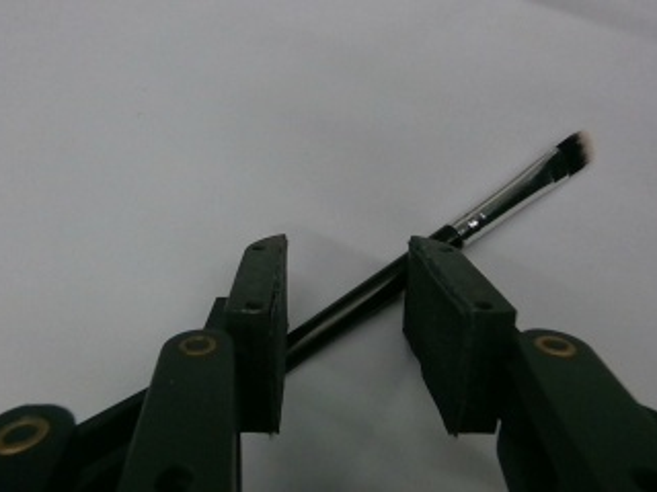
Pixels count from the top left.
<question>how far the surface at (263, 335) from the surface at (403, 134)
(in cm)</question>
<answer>8.3 cm.</answer>
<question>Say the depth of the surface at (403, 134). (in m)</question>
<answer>0.132 m.</answer>
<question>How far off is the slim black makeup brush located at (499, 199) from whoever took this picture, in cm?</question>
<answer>12.5 cm.</answer>
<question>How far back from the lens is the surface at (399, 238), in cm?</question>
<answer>11.9 cm.</answer>
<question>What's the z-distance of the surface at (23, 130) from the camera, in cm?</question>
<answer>12.7 cm.</answer>
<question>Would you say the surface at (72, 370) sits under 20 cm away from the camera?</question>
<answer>Yep.</answer>
